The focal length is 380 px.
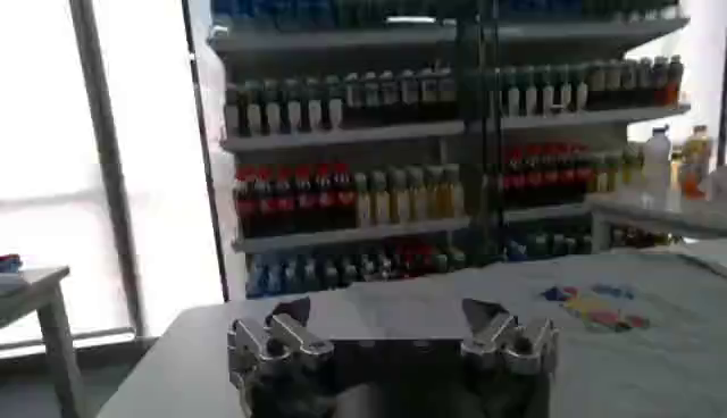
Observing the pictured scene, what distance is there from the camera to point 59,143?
1.791 m

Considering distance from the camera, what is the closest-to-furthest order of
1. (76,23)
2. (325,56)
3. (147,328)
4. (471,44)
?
(471,44)
(325,56)
(76,23)
(147,328)

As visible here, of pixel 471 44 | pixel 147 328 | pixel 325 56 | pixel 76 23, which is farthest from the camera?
pixel 147 328

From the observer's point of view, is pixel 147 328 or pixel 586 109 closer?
pixel 586 109

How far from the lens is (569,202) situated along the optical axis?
1483 mm

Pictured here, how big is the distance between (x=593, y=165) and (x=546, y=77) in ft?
1.318

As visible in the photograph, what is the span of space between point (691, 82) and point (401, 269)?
190.9 centimetres

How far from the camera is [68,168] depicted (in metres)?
1.813

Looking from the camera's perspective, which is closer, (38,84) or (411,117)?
(411,117)

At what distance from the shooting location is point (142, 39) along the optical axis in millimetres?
1752

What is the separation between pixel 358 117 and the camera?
4.554ft

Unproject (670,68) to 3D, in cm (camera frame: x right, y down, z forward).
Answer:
(124.7, -59.2, 151.5)

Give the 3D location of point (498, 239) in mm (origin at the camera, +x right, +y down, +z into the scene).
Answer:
(483, 91, 1354)

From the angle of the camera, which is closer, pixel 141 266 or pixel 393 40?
pixel 393 40

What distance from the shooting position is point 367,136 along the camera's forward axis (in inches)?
53.53

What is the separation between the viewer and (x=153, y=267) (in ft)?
6.284

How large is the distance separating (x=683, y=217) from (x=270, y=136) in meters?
1.262

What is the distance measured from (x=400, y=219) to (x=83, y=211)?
5.241ft

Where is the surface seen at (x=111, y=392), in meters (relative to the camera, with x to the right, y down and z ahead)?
(-1.158, 0.817, 1.703)

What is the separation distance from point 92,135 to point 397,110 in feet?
4.897

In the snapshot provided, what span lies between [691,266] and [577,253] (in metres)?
0.976

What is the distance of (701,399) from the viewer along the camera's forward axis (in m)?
0.320

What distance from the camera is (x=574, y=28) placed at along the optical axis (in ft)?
4.640
